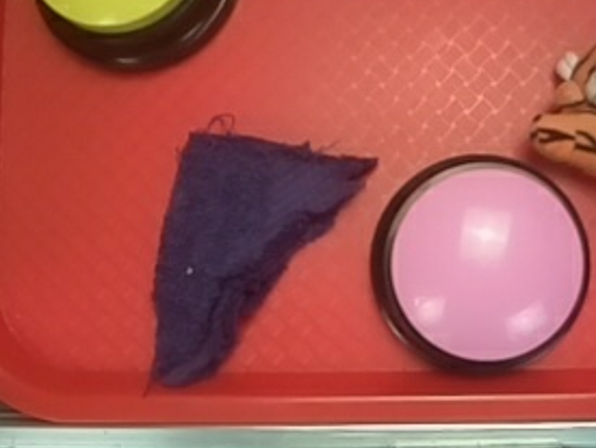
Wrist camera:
Question: Relative to the spot at (499, 323), how far back does the spot at (113, 37) sit, in cm? Leave out the unit.
Answer: 4.3

Question: Distance between the spot at (555, 282) and the pink button at (482, 262) please
In cm, please. Leave out the unit. Don't guess: give "NOT_FOUND" if it isn't shown.
Answer: 2.8

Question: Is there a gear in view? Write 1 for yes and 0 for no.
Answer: 0

Question: Locate the dark blue cloth with one point. Don't guess: give "NOT_FOUND" if it isn't shown.
Answer: (235, 249)

